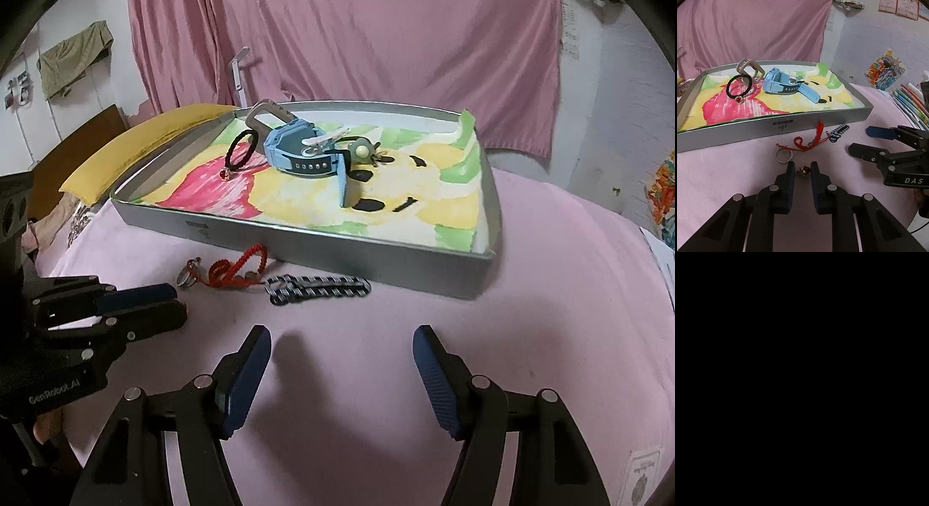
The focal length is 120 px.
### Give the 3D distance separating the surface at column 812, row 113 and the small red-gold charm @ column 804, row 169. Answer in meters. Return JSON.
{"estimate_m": 0.066}

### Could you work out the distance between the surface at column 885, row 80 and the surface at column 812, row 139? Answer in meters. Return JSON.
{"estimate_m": 0.933}

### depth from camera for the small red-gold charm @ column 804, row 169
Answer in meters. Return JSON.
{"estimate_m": 0.120}

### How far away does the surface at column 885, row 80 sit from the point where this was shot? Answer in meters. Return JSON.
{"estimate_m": 0.726}

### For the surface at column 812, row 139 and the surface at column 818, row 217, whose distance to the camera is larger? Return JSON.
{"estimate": "surface at column 812, row 139"}

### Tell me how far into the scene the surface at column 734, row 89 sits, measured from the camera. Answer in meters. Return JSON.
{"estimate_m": 0.211}

